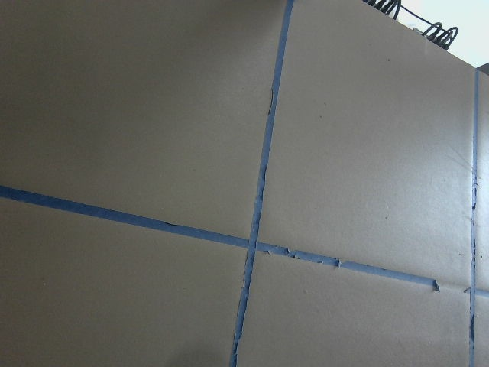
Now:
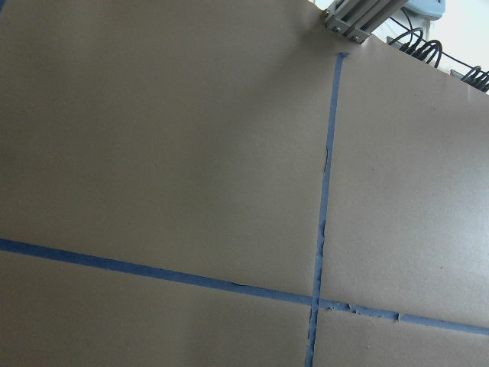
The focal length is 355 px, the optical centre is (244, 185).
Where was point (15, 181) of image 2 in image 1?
out of view
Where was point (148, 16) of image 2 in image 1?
out of view
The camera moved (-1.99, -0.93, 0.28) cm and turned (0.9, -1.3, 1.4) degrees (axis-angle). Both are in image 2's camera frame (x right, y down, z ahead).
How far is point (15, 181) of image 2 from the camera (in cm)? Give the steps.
In image 1: out of view, so can't triangulate
Estimated depth: about 32.2 cm
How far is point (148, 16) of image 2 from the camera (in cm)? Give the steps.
In image 1: out of view, so can't triangulate
Estimated depth: about 40.6 cm
